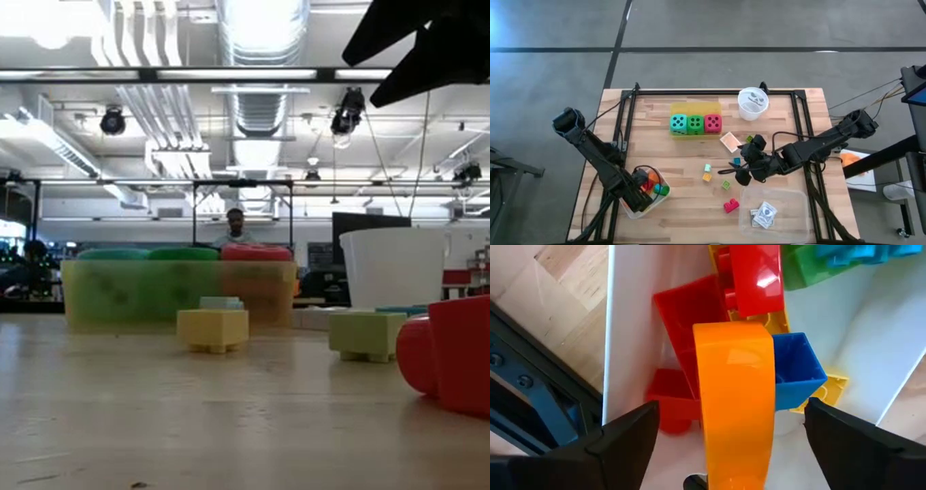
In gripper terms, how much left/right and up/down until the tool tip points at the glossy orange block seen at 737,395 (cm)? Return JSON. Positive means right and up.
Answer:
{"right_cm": 0.1, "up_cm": 1.6}
